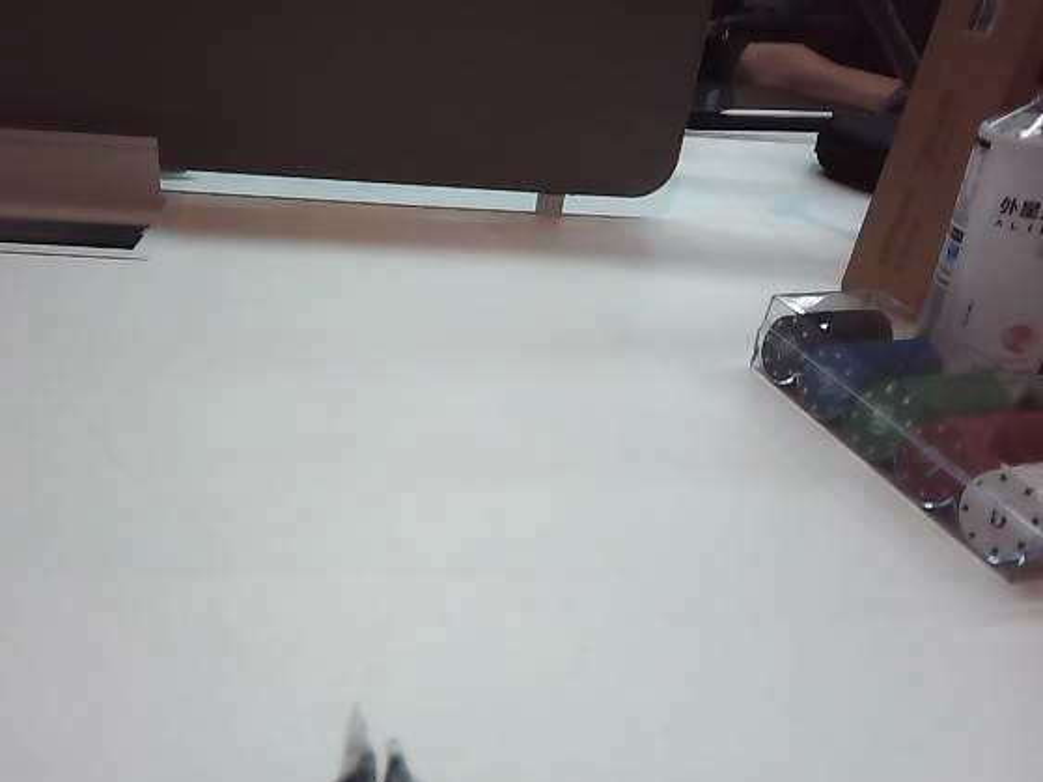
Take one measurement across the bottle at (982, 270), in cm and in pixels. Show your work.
Physical size: about 12.7 cm
Edges: (982, 124), (982, 368)
Apparent size = 368 - 124 = 244 px
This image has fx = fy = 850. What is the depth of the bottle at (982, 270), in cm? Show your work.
Distance from the camera = focal length * physical size / apparent size = 850 * 12.7 / 244 = 44.2 cm
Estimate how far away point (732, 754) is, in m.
0.28
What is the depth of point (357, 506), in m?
0.38
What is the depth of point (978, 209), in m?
0.44
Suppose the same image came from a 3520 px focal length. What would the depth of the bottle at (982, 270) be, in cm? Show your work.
Distance from the camera = focal length * physical size / apparent size = 3520 * 12.7 / 244 = 183.2 cm
